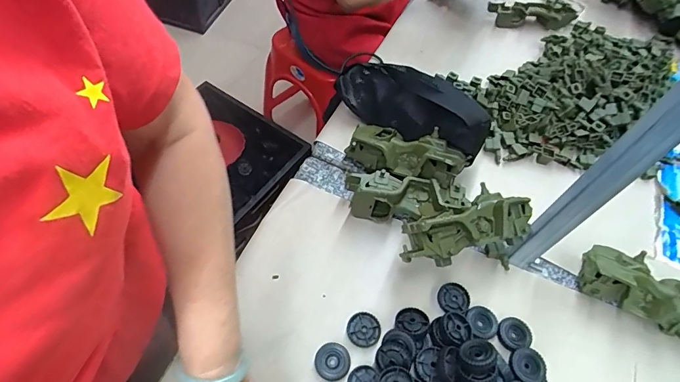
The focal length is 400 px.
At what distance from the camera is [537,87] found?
0.764 m

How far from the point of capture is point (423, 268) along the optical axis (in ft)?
1.931

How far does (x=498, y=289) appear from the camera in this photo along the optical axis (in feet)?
1.897

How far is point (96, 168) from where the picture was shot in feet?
0.633

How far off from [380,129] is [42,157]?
1.800ft

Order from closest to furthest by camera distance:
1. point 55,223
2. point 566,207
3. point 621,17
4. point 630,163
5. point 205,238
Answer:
1. point 55,223
2. point 205,238
3. point 630,163
4. point 566,207
5. point 621,17

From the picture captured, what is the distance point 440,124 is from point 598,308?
35.4cm

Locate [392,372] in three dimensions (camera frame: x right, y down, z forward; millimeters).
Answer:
(64, 221, 491)

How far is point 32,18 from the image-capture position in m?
0.166

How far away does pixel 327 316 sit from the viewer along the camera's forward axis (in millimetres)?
545

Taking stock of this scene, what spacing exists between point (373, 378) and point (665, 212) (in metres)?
0.582

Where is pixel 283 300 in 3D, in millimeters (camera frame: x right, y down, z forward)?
(-78, 152, 557)

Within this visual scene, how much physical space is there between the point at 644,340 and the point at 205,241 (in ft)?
2.033

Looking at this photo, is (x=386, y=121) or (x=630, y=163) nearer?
(x=630, y=163)

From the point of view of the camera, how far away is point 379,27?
3.580ft

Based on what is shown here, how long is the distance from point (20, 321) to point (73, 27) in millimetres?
135

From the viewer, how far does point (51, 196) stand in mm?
179

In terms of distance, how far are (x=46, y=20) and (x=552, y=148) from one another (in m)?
0.759

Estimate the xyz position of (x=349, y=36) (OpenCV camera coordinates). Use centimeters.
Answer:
(2.5, -40.9, 106.5)

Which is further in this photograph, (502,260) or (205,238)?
(502,260)

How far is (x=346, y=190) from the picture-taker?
662mm

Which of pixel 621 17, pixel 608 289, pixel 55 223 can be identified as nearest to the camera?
pixel 55 223

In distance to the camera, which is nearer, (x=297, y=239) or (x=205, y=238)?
(x=205, y=238)
